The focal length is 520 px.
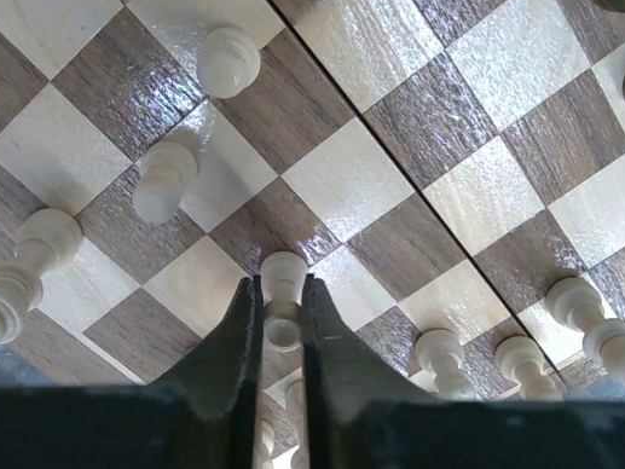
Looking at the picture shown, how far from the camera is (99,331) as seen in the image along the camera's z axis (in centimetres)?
17.7

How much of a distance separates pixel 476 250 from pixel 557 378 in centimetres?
7.0

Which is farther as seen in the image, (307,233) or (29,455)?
(307,233)

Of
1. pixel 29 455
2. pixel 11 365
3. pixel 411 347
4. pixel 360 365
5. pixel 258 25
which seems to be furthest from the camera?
pixel 11 365

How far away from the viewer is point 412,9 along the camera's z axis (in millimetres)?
136

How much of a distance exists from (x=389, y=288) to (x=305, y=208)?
0.04 meters

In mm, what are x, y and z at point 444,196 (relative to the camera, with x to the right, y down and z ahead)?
(40, -12, 162)

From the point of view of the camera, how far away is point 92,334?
17.7 centimetres

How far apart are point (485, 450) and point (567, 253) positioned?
0.526 feet

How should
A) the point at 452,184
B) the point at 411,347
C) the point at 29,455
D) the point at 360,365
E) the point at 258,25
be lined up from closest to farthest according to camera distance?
the point at 29,455
the point at 360,365
the point at 258,25
the point at 452,184
the point at 411,347

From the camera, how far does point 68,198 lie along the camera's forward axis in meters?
0.15

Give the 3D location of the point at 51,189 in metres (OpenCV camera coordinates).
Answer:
(-0.078, -0.014, 0.151)

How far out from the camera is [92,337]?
0.18m

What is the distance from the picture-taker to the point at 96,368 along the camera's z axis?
0.606 ft

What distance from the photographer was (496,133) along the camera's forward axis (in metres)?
0.15

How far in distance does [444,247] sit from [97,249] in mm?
110

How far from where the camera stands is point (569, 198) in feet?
0.54

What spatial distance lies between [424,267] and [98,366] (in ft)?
0.39

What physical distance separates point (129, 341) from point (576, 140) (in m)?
0.16

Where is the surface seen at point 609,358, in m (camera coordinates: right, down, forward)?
(0.086, 0.036, 0.154)

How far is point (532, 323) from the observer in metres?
0.19

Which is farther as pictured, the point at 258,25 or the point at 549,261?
the point at 549,261

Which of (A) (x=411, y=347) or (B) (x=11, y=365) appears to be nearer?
(A) (x=411, y=347)
